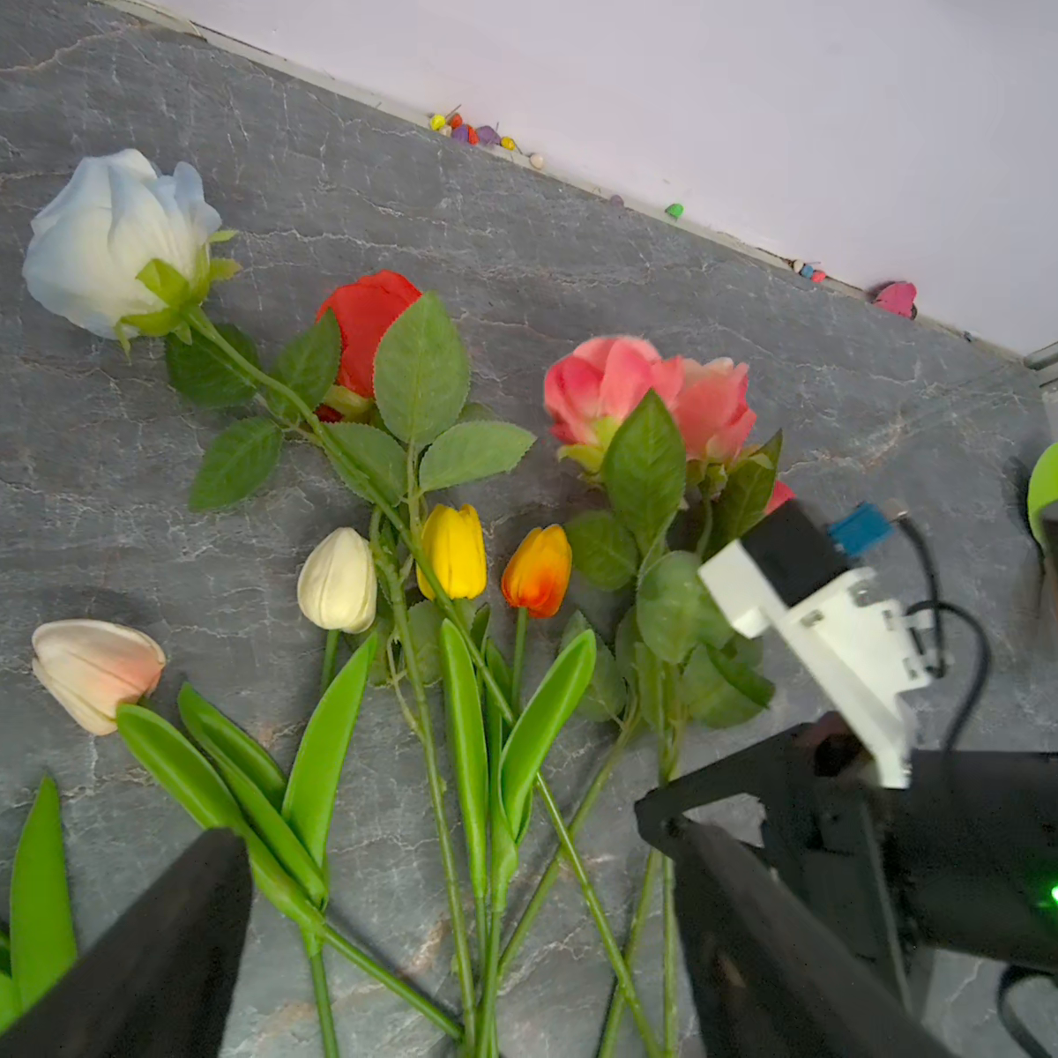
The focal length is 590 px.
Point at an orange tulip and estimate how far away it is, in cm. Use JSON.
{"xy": [537, 575], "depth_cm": 30.1}
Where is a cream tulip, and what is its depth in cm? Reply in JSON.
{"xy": [96, 659], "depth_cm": 22.4}
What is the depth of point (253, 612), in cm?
27.8
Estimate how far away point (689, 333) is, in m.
0.43
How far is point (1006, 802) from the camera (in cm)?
16.0
